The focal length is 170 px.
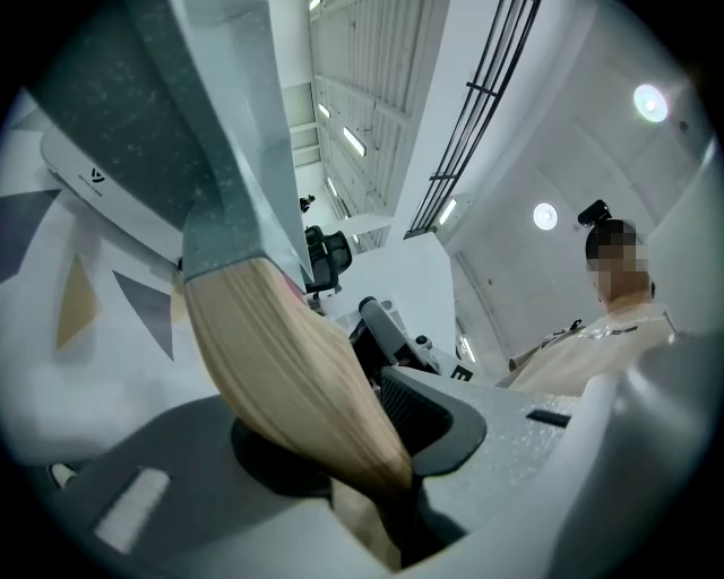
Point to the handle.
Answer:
(287, 362)

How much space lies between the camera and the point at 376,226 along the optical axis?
2.782 meters

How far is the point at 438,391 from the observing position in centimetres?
6.6

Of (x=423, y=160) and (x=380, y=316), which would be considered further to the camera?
(x=423, y=160)

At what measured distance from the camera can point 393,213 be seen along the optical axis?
8.668 ft

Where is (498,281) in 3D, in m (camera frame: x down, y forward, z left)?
(-0.147, 3.452, -3.262)

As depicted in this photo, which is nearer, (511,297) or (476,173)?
(476,173)

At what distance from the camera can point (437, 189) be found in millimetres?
2511

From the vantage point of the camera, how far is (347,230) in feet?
8.704

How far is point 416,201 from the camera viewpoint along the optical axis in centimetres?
250.2

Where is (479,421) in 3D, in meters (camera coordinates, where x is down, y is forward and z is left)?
(0.047, 0.044, -0.041)

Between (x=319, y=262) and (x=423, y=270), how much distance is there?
8.571 ft

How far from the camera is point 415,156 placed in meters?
1.715

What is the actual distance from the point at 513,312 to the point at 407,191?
3.738 meters

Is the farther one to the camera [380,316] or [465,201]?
[465,201]

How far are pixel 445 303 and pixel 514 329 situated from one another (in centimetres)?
228.7

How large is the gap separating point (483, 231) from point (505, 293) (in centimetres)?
157.1

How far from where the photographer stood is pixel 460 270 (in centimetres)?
421.6
